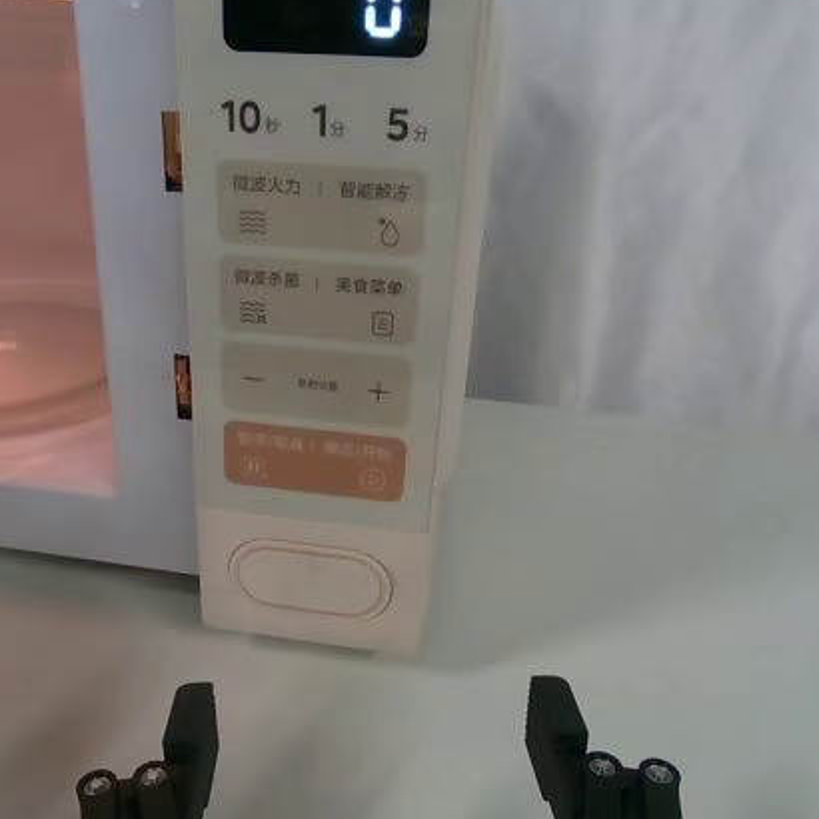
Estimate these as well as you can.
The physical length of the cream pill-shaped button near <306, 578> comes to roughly 5.7 cm.
